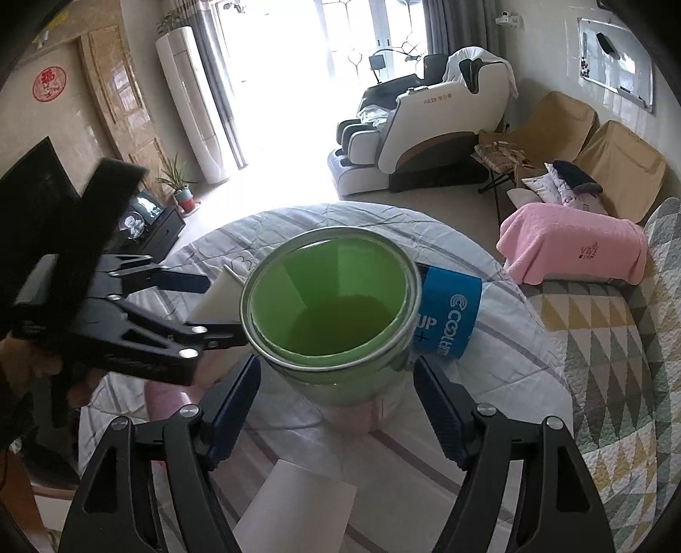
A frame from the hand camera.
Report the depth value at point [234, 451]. Its depth is about 0.169 meters.
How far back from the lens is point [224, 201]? 1.966 meters, roughly.
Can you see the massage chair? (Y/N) Y.
